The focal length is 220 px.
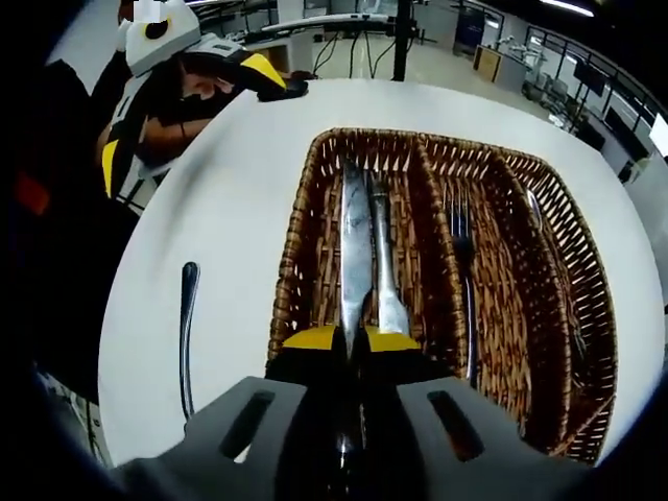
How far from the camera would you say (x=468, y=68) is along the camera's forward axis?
10.094ft

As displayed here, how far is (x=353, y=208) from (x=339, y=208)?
23 mm

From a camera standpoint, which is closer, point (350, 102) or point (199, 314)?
point (199, 314)

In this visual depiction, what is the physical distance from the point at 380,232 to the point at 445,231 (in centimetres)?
5.7

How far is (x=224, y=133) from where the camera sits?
0.284 meters

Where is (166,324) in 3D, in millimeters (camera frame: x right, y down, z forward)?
(-148, 75, 127)

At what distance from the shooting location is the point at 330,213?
17.5cm

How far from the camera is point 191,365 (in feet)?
0.362

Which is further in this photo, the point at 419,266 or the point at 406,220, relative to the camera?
the point at 406,220

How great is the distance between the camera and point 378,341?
0.092 meters

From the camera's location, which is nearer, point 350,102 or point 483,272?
point 483,272

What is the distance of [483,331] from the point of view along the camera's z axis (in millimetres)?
116

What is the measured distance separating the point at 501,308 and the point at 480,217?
82 millimetres

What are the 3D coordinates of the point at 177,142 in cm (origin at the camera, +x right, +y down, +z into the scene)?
(-39.0, -21.3, 37.4)

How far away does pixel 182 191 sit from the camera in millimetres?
213

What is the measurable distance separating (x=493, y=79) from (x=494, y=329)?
14.883 feet

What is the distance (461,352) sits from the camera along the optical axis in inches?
3.09
